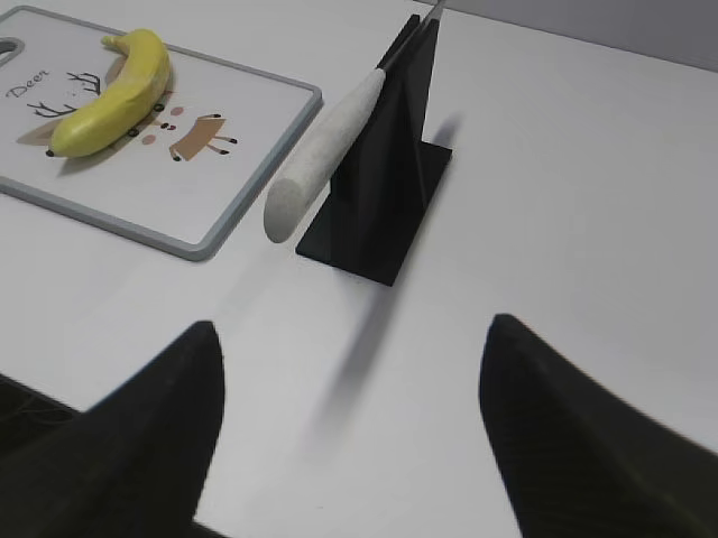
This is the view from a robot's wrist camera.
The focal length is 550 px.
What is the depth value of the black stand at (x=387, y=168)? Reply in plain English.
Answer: 15.1 inches.
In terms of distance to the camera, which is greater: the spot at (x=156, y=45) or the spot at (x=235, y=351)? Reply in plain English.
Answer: Looks like the spot at (x=156, y=45).
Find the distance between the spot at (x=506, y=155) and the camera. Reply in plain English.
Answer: I'd say 18.7 inches.
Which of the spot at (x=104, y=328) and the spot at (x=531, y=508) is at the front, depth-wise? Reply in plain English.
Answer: The spot at (x=531, y=508), I think.
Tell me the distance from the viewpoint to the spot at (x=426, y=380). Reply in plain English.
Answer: It's about 13.6 inches away.
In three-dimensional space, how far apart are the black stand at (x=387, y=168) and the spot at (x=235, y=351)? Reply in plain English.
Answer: Estimated: 6.3 inches.
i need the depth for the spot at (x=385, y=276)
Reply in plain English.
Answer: Around 15.4 inches.
